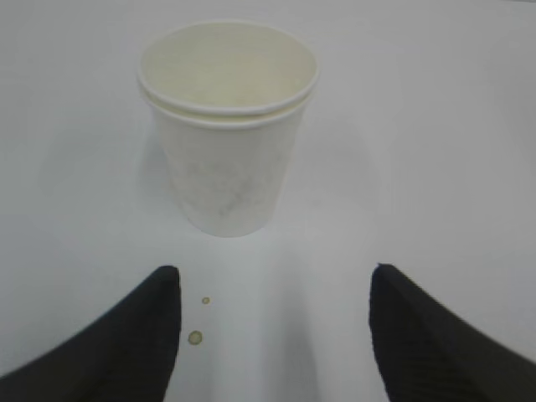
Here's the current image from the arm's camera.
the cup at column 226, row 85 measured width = 68 mm
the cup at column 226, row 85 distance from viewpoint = 216 mm
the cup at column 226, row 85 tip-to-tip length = 98 mm
